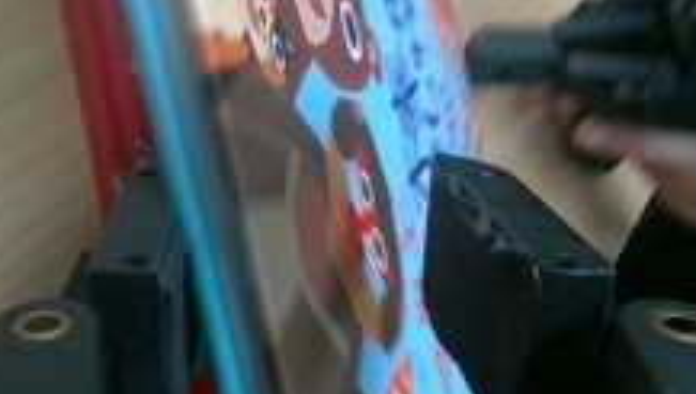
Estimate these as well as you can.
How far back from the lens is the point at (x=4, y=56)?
~175mm
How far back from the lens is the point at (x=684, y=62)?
~333mm
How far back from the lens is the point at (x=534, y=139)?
~400mm
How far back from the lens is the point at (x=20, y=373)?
~61mm
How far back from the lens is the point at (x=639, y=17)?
~340mm
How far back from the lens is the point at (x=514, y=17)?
~408mm
